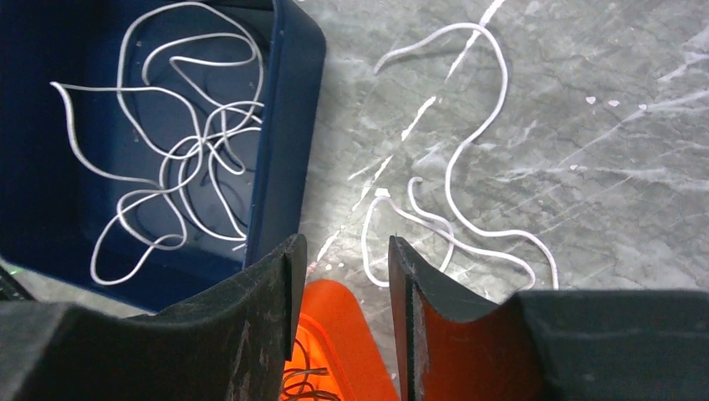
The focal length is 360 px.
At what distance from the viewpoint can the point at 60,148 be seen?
257mm

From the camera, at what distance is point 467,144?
205 mm

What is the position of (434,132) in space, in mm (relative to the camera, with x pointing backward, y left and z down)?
(-209, -42, -38)

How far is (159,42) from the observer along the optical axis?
0.803 feet

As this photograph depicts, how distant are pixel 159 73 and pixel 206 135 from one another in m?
0.057

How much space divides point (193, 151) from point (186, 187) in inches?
1.06

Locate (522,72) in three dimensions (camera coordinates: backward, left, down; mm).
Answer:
(-194, -87, -68)

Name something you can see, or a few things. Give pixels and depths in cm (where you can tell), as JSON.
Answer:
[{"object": "loose white cable", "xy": [463, 144]}, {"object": "grey marbled tabletop", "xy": [585, 125], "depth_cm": 18.9}]

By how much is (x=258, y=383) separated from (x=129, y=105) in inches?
9.88

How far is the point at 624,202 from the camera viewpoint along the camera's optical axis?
189mm

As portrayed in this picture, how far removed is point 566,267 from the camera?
0.200 m

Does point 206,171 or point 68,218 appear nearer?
point 206,171

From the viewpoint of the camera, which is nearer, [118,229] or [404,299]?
[404,299]

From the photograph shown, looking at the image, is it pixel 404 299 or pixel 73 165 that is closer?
pixel 404 299

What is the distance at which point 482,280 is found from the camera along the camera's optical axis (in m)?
0.212

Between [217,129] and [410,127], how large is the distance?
5.03 inches

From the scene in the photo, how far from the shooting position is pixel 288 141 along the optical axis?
196mm

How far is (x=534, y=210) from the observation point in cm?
20.0
